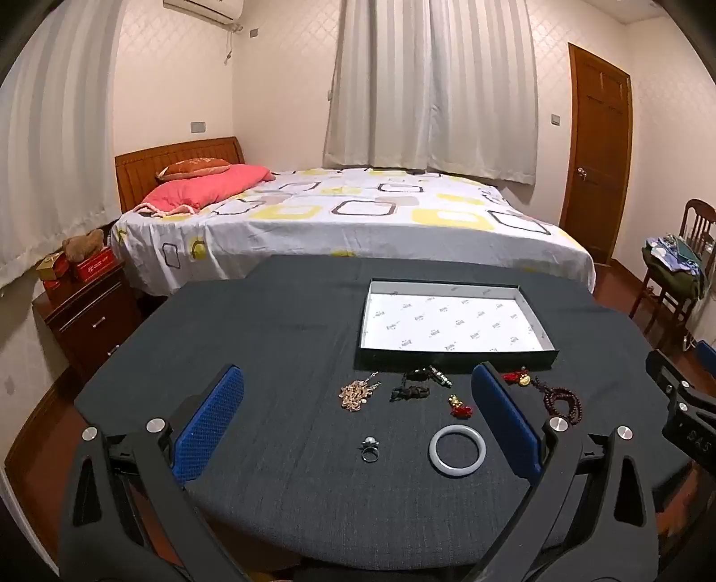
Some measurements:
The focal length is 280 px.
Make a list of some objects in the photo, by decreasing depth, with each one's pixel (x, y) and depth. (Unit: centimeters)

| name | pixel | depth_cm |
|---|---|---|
| pink pillow | [189, 196] | 109.2 |
| bed | [361, 212] | 91.0 |
| red and gold pendant | [522, 377] | 34.8 |
| red and gold pendant | [459, 410] | 31.3 |
| brown bead bracelet | [551, 395] | 31.1 |
| silver ring | [470, 432] | 28.3 |

